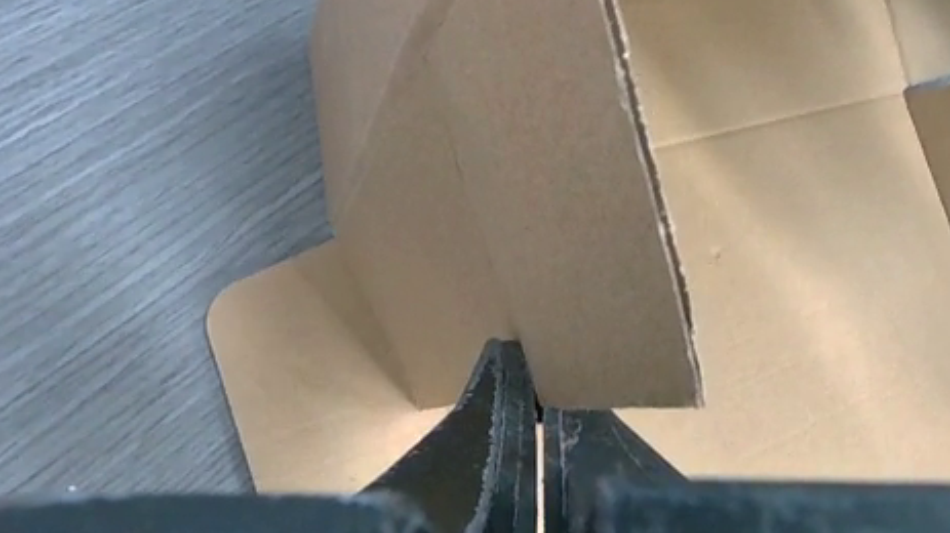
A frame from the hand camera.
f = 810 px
Operator: Tell me if the tool tip is pointed at the box near column 643, row 11 with no more than 4cm of miss.
(A) No (B) Yes
Robot: (A) No
